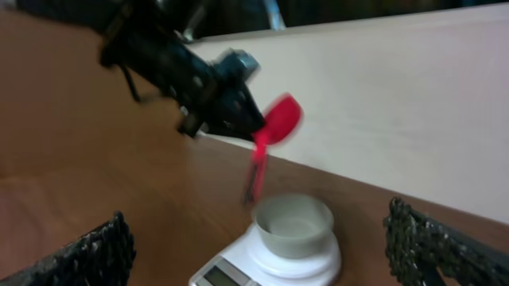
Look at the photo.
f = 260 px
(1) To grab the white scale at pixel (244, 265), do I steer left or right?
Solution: left
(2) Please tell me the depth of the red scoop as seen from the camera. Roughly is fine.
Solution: approximately 279 mm
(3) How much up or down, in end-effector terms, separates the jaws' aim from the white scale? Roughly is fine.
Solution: down: 256 mm
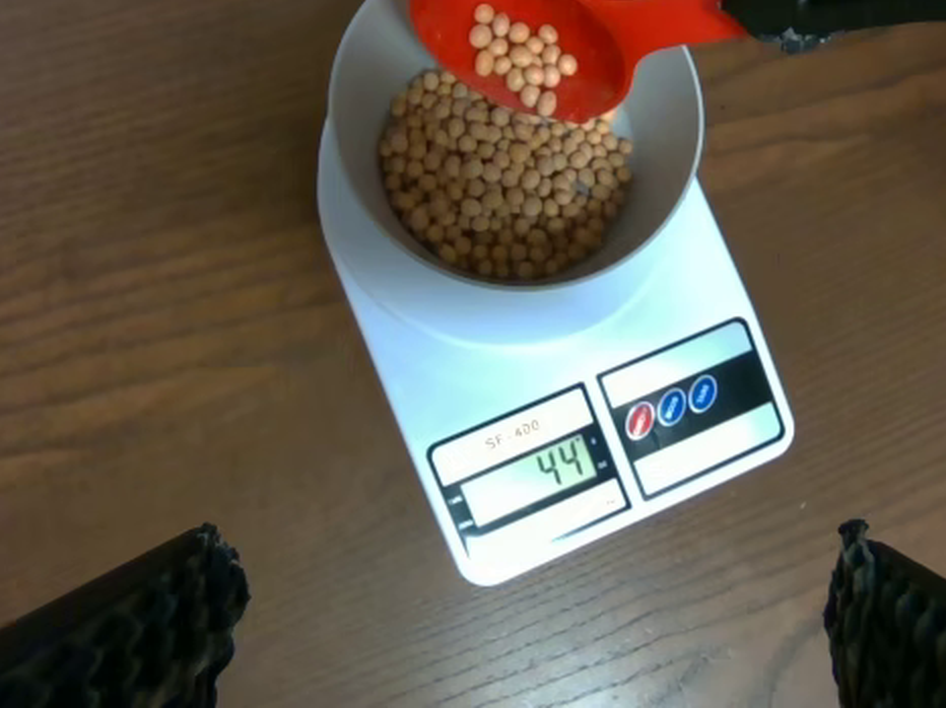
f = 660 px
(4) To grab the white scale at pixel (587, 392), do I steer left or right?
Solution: right
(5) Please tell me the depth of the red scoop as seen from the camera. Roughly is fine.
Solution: approximately 182 mm
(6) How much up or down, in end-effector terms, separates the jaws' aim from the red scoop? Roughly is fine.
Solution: up: 70 mm
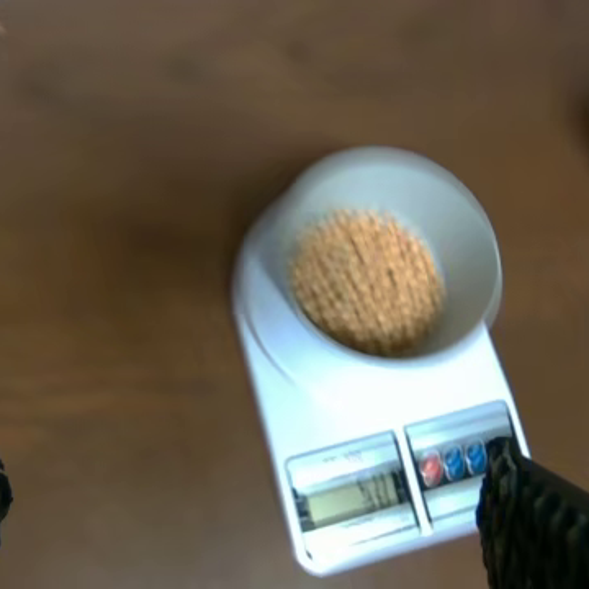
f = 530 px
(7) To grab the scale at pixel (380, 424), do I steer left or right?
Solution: right
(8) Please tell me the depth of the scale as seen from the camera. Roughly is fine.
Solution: approximately 311 mm
